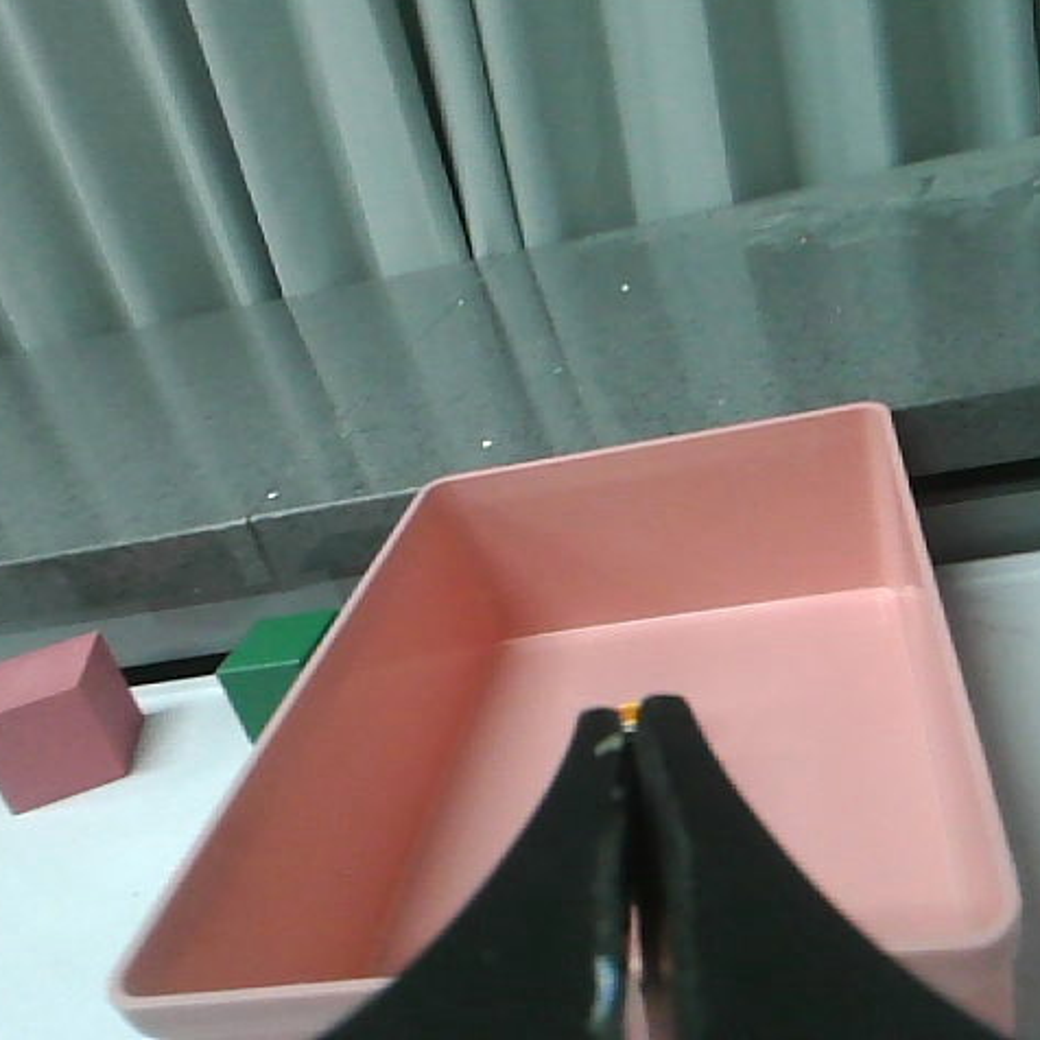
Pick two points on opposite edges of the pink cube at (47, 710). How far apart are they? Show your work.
True size ~ 7.9 cm
Edge pixels: (27, 654), (76, 792)
Size in pixels = sqrt((76 - 27)**2 + (792 - 654)**2) = 146 px
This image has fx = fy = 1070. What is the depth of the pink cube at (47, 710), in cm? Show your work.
Distance = focal length * true size / size in pixels = 1070 * 7.9 / 146 = 57.9 cm
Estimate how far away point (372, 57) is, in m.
1.075
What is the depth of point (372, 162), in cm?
113.1
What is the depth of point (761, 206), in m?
1.055
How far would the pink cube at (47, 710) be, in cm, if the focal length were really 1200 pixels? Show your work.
Distance = focal length * true size / size in pixels = 1200 * 7.9 / 146 = 64.9 cm
